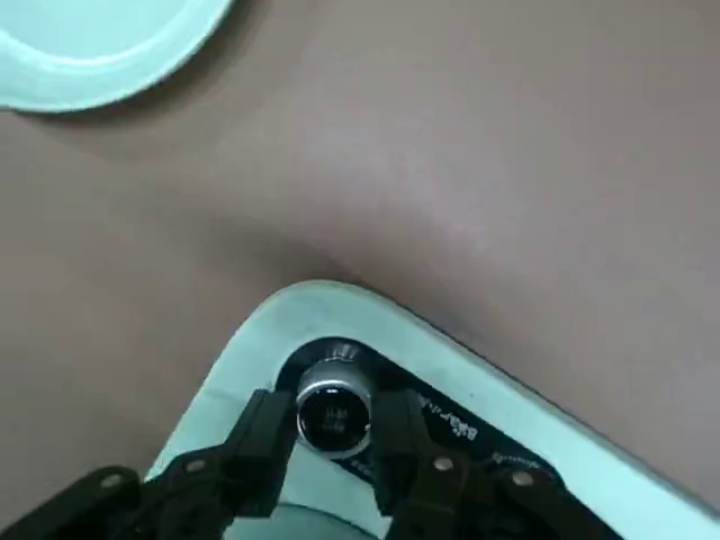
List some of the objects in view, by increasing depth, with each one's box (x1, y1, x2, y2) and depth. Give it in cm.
- white electric hot plate: [148, 281, 720, 540], 18.0 cm
- white plate: [0, 0, 233, 112], 21.0 cm

